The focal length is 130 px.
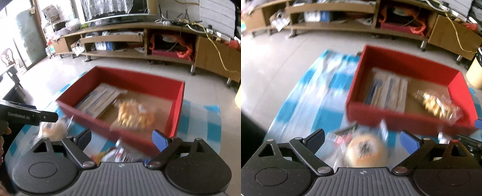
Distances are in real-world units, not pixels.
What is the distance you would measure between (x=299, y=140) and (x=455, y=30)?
0.98m

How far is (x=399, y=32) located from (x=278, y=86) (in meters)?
0.85

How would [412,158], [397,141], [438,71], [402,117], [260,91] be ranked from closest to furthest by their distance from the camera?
[412,158] < [402,117] < [397,141] < [438,71] < [260,91]

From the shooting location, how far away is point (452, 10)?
648 mm

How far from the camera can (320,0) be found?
0.68 metres

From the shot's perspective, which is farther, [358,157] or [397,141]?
[397,141]

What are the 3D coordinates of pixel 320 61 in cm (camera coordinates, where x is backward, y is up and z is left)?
(-35.3, 10.5, 11.8)

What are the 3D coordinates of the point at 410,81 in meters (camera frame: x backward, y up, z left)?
(-0.326, 0.044, -0.131)

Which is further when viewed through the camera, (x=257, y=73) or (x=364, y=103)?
(x=257, y=73)

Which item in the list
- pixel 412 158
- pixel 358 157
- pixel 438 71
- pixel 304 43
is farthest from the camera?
pixel 304 43

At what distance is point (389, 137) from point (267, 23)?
1438 millimetres

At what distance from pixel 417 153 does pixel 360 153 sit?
10.3 cm

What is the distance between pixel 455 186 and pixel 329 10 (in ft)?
3.43

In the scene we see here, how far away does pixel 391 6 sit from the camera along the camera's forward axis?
2.342 feet

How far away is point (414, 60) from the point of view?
0.997ft

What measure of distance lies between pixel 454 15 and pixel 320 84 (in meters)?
1.02

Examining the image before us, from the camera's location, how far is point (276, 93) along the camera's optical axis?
0.61 m

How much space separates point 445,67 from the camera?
29.5 cm

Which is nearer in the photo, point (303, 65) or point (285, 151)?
point (285, 151)

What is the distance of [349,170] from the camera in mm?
60

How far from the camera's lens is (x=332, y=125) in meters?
0.24

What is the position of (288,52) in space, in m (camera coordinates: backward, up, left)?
(-0.825, 0.345, 0.543)

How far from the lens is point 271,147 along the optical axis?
7.3cm
